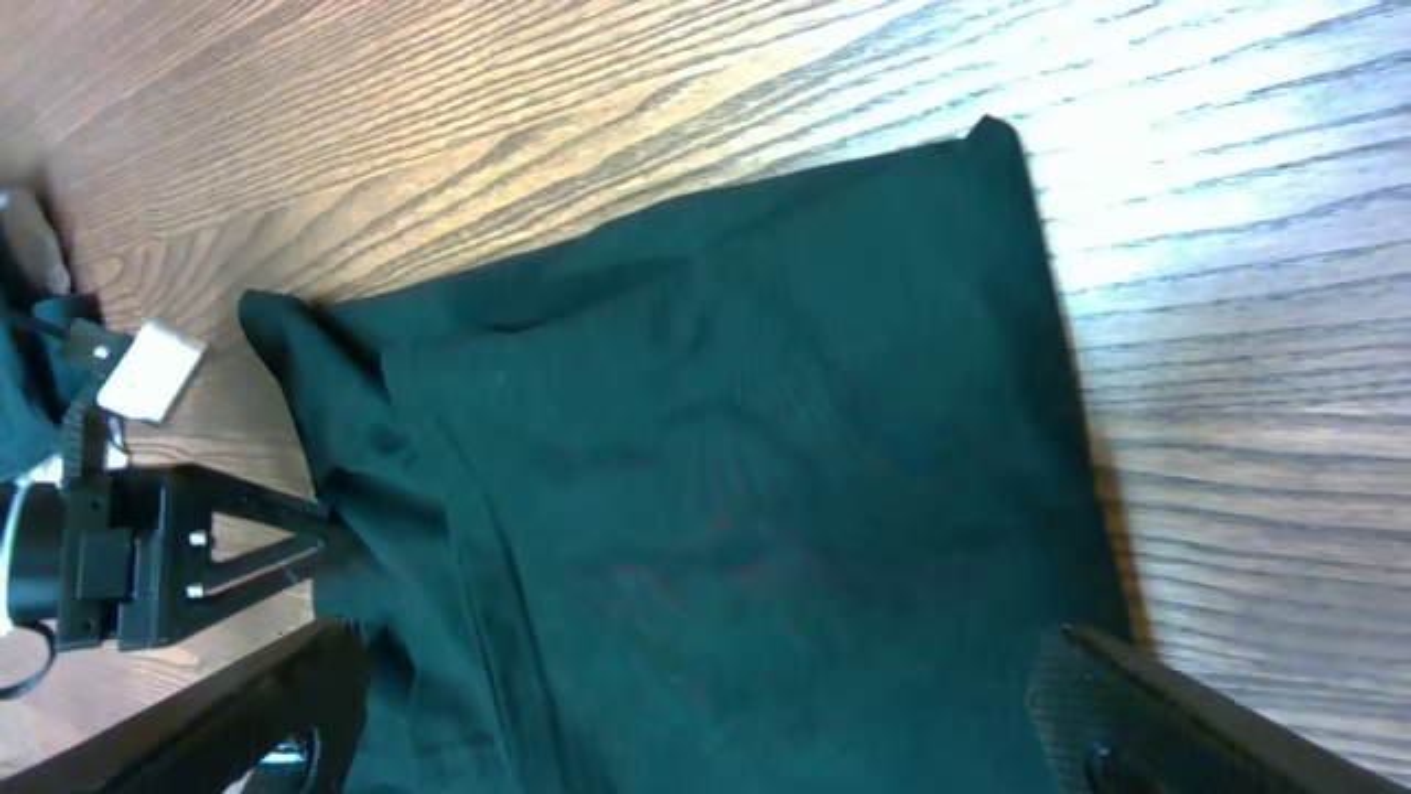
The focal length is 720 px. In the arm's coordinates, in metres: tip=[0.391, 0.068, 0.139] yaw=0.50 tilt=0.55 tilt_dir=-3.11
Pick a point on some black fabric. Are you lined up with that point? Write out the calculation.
Black fabric: at (697, 442)
Spot straight below the gripper: (923, 433)
Error right in the image ≈ -0.076 m
Error up in the image ≈ -0.012 m
Image right, in the arm's axes = (cos(yaw), sin(yaw)) = (cos(0.50), sin(0.50)) = (0.878, 0.479)
Image up, in the arm's axes = (-sin(yaw), cos(yaw)) = (-0.479, 0.878)
Move = error right × image right + error up × image up = -0.076 × (0.878, 0.479) + (-0.012) × (-0.479, 0.878) = (-0.061, -0.047) m
New position = tip + move = (0.391, 0.068) + (-0.061, -0.047) = (0.330, 0.021) m
Distance to move = √((-0.061)² + (-0.047)²) = 0.077 m
Lined up (within 0.02 m)? 0.077 ≥ 0.02, so no
